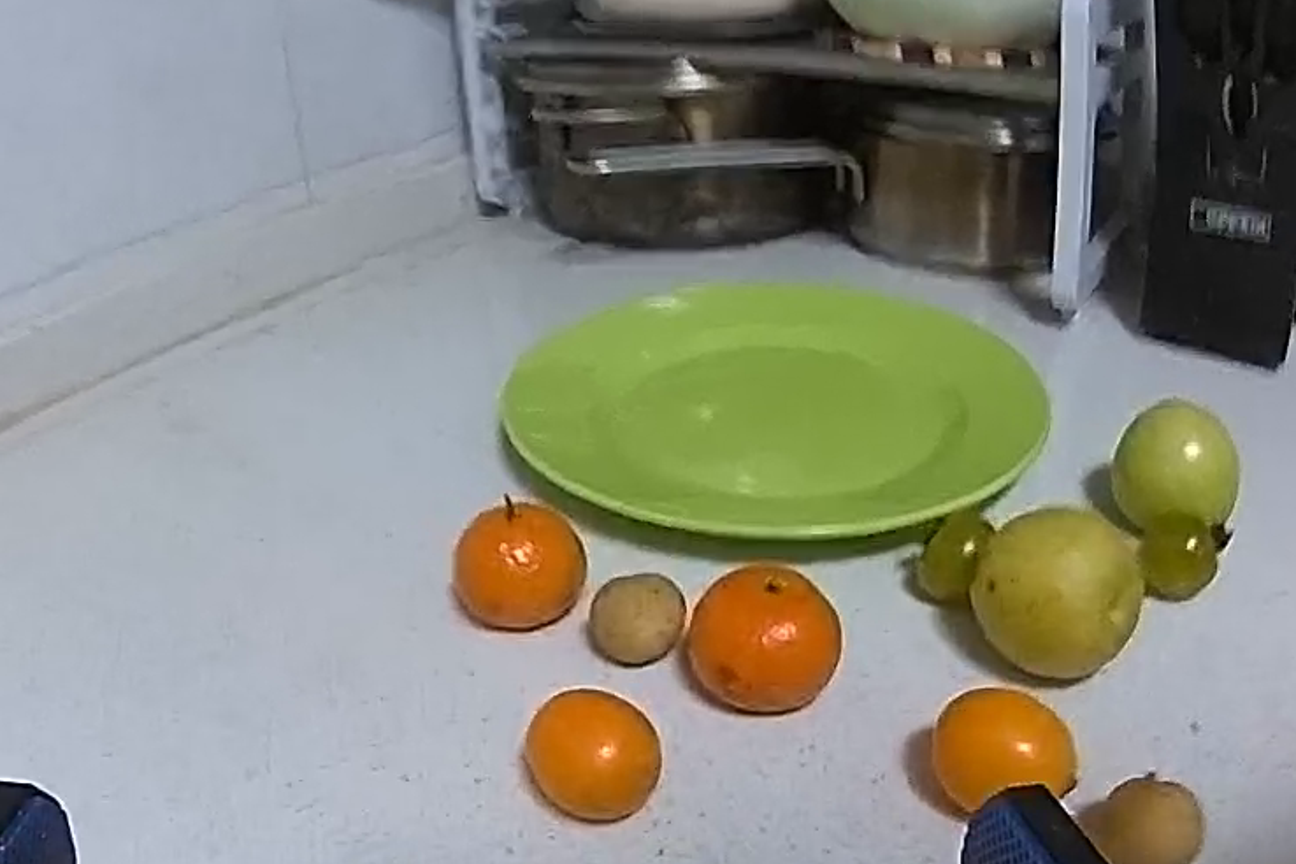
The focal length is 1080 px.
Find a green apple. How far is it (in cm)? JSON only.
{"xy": [1173, 466], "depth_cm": 31.6}
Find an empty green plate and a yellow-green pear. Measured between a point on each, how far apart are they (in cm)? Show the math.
Empty green plate: at (773, 413), depth ≈ 43.6 cm
Yellow-green pear: at (1054, 594), depth ≈ 26.4 cm
Difference in the image plane ≈ 7.0 cm
Depth difference = 43.6 - 26.4 = 17.2 cm
Straight-line distance = √(difference in the image plane² + depth difference²) = √(7.0² + 17.2²) = 18.6 cm
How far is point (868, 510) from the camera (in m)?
0.343
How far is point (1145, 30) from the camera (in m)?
0.514
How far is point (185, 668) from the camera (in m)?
0.336
